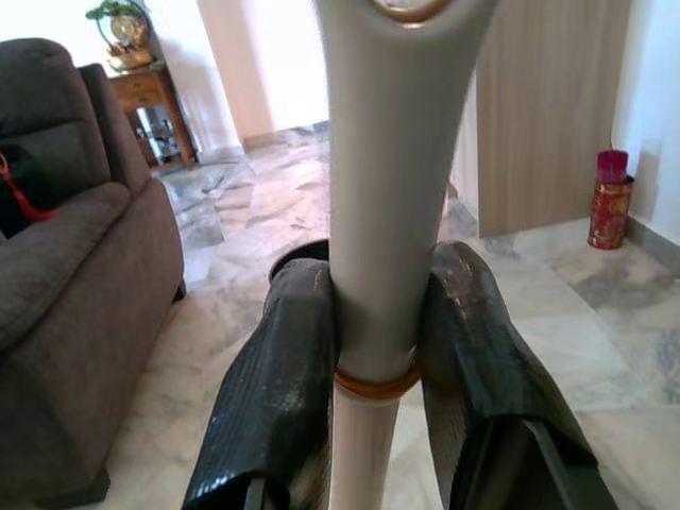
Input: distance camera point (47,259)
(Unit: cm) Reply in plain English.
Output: 85.5 centimeters.
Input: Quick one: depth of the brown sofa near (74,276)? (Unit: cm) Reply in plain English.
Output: Close to 89.5 centimeters.
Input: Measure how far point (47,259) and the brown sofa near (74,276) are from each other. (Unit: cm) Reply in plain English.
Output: Straight line: 6.2 centimeters.
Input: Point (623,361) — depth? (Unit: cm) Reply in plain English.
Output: I'd say 98.5 centimeters.
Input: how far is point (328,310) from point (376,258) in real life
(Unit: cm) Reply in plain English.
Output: About 1.3 centimeters.
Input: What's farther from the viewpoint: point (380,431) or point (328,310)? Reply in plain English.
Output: Point (380,431), it's more distant.
